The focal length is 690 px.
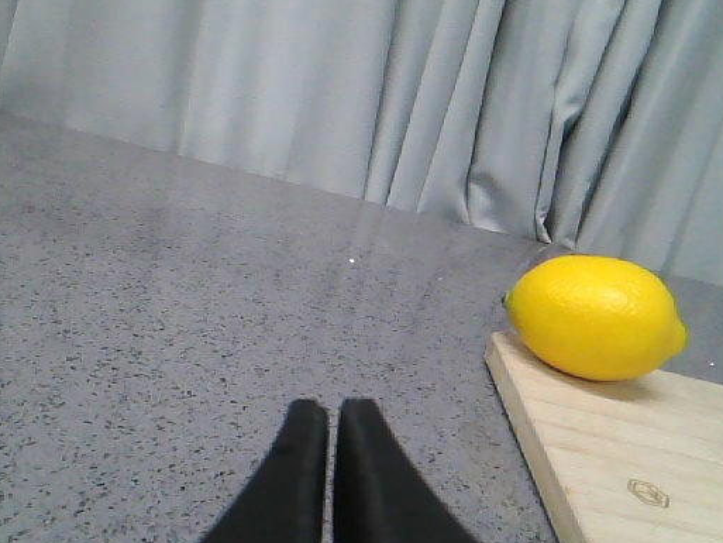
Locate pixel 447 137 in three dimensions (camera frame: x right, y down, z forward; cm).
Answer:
(8.5, -13.3, 68.9)

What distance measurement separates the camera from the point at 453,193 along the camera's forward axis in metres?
0.717

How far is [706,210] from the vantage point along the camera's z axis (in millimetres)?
764

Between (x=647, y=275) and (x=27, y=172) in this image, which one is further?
(x=27, y=172)

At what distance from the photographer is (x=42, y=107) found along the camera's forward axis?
0.665 metres

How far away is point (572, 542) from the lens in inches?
10.28

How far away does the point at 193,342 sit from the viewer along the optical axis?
0.348 metres

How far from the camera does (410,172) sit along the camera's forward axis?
0.709 m

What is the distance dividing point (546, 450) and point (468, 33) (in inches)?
18.27

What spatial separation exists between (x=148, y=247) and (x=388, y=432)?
37.4 cm

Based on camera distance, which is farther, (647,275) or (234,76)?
(234,76)

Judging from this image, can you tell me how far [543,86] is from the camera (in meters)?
0.668

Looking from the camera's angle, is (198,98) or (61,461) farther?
(198,98)

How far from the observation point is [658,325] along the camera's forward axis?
35.1cm

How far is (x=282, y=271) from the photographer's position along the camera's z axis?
469 millimetres

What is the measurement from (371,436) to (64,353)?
248mm

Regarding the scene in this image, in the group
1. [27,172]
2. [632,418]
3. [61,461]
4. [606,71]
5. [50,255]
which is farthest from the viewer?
[606,71]

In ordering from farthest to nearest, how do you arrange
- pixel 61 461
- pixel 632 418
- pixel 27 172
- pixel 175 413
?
pixel 27 172 → pixel 632 418 → pixel 175 413 → pixel 61 461

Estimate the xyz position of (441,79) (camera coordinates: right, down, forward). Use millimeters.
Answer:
(78, -186, 673)

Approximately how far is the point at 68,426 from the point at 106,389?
0.029 m

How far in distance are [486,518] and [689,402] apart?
179 mm

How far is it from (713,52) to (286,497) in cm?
74.5

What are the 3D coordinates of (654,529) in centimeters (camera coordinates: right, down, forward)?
(10.9, 9.6, 26.9)
